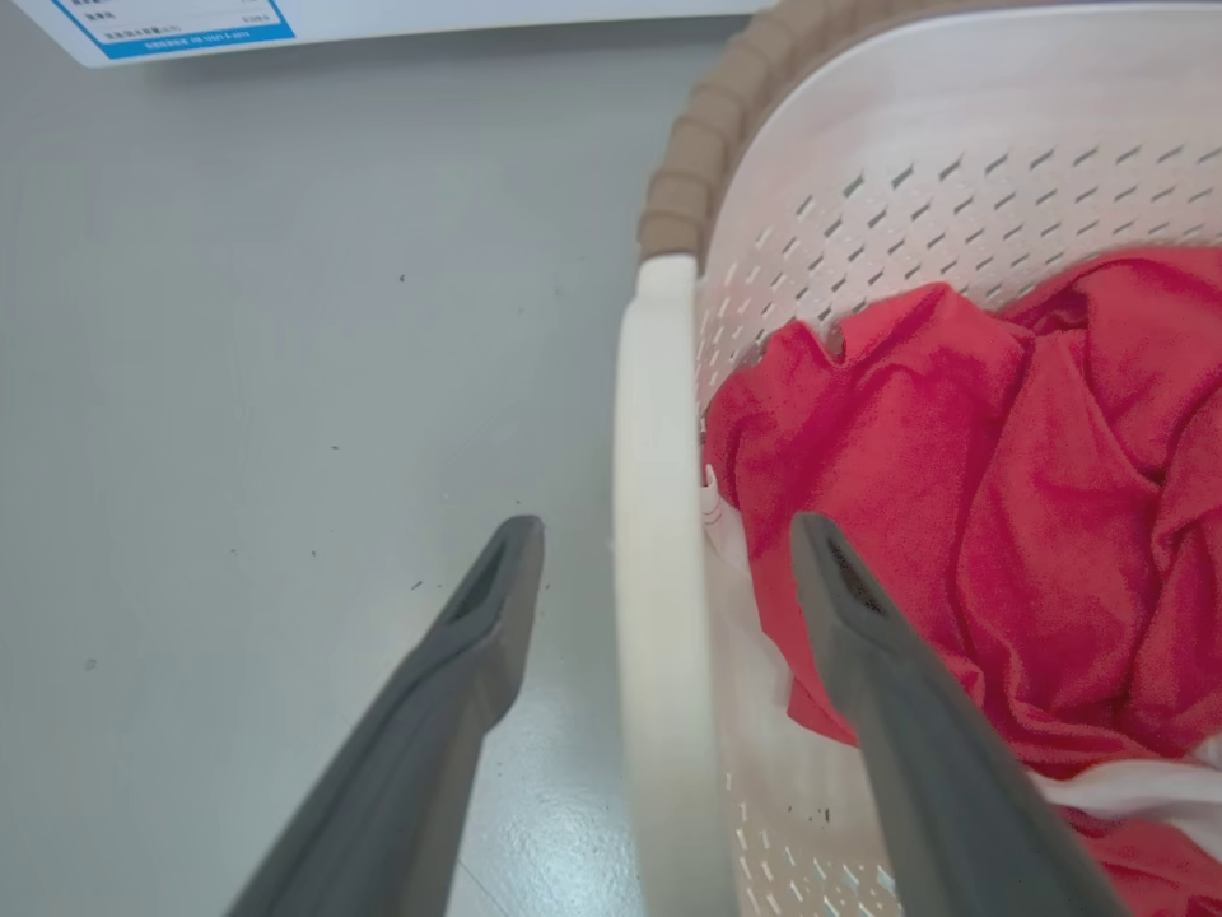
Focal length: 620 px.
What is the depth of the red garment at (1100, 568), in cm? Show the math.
True size: about 14.1 cm
Edge pixels: (1051, 281), (1133, 757)
Apparent size = sqrt((1133 - 1051)^2 + (757 - 281)^2) = 483 px
Distance = focal length * true size / apparent size = 620 * 14.1 / 483 = 18.1 cm
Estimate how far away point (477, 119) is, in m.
0.251
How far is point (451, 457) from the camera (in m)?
0.232
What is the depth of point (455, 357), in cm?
23.7
